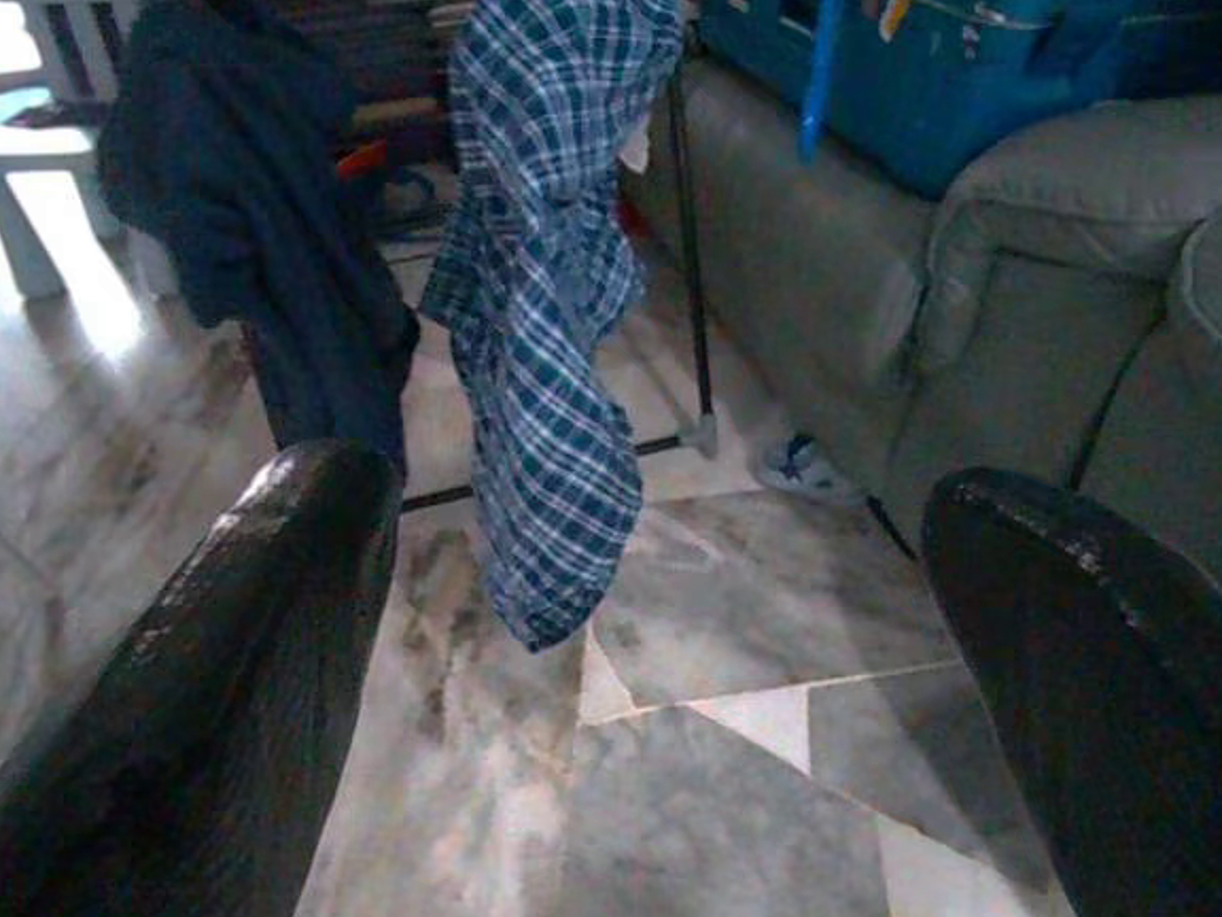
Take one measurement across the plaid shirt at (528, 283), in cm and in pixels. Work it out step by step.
True size: about 15.4 cm
Opposite edges: (433, 275), (636, 293)
Size in the image = sqrt((636 - 433)^2 + (293 - 275)^2) = 204 px
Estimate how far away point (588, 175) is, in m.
0.53
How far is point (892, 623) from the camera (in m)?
1.01
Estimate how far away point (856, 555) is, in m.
1.09
